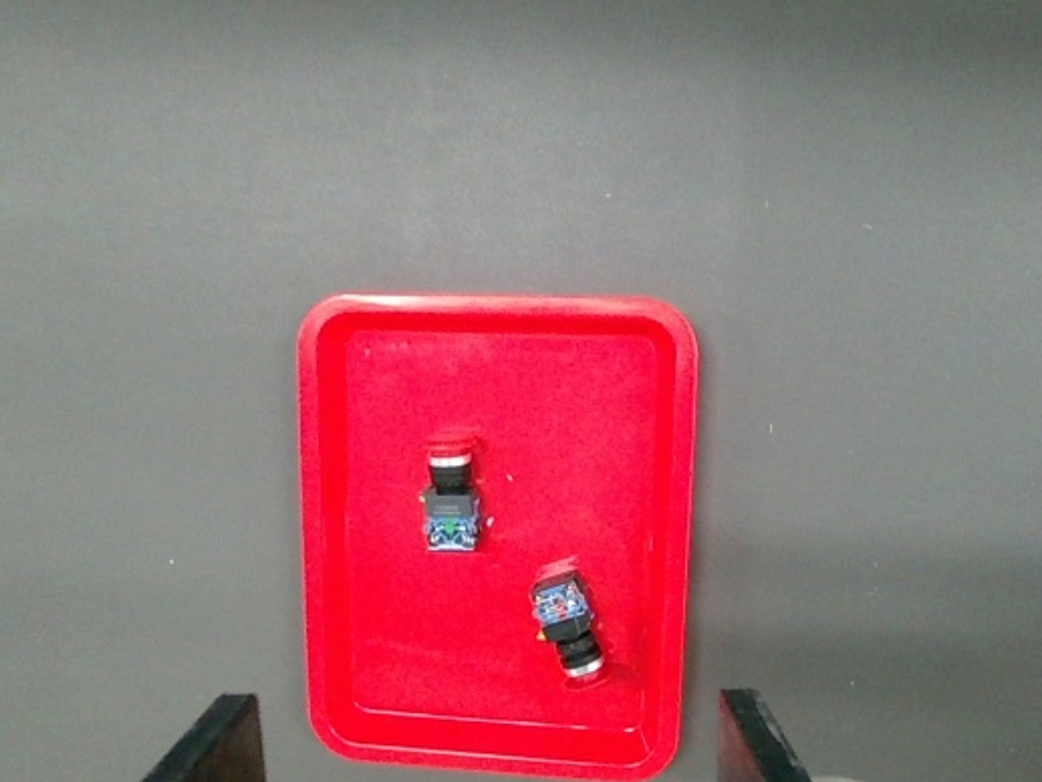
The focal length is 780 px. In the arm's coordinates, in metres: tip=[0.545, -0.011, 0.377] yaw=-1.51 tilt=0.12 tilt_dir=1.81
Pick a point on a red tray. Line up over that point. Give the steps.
Red tray: pixel (569, 389)
Where the gripper would land: (596, 477)
Offset right in the image ≈ -0.017 m
Offset up in the image ≈ 0.061 m
Image right, in the arm's axes = (cos(yaw), sin(yaw)) = (cos(-1.51), sin(-1.51)) = (0.061, -0.998)
Image up, in the arm's axes = (-sin(yaw), cos(yaw)) = (0.998, 0.061)
Move = offset right · image right + offset up · image up = -0.017 · (0.061, -0.998) + 0.061 · (0.998, 0.061) = (0.060, 0.021) m
Goal = tip + move = (0.545, -0.011) + (0.060, 0.021) = (0.605, 0.010) m
Length of the move = √(0.060² + 0.021²) = 0.064 m
Lined up to begin with (within 0.02 m)? 0.064 ≥ 0.02, so no
